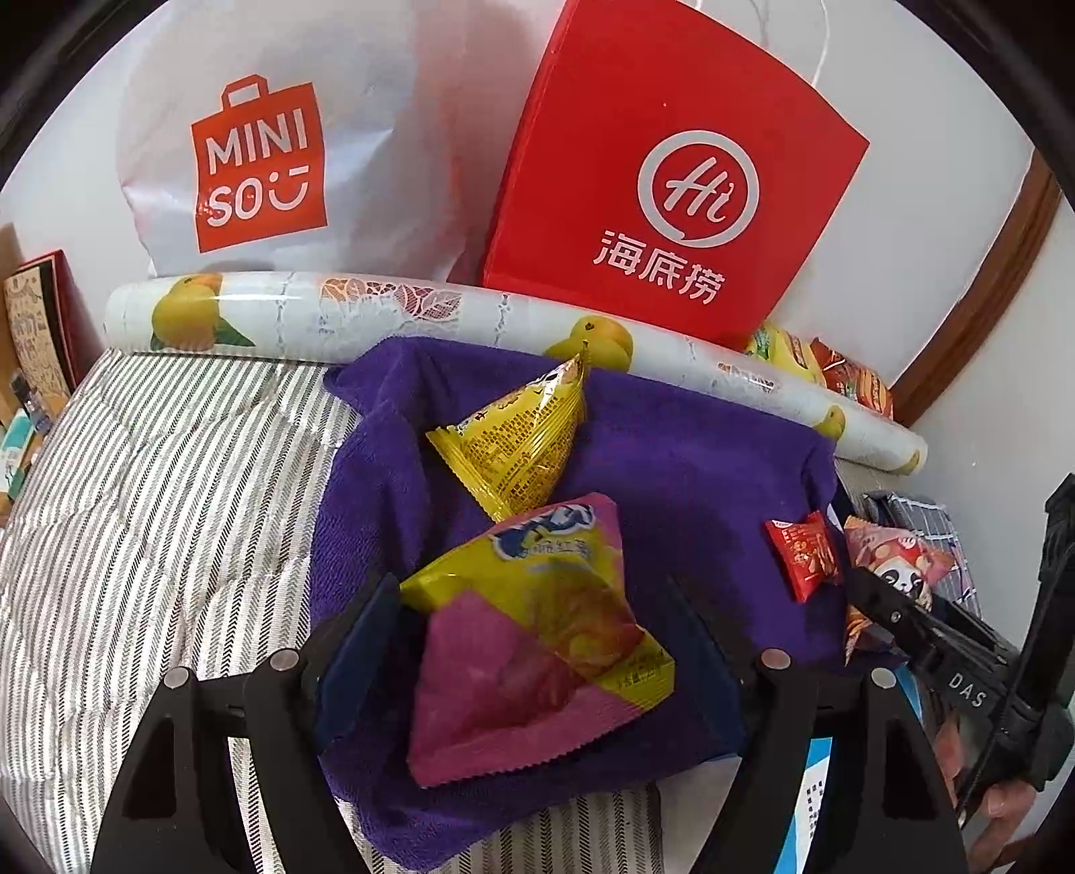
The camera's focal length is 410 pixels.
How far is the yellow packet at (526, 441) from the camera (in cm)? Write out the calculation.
Real size ≈ 4.8 cm
Edges: (503, 396), (552, 490)
Size in pixels = √((552 - 503)² + (490 - 396)²) = 106 px
Distance = focal length · real size / size in pixels = 410 · 4.8 / 106 = 18.6 cm
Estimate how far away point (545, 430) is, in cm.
17.8
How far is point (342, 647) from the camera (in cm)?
7.5
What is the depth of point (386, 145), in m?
0.151
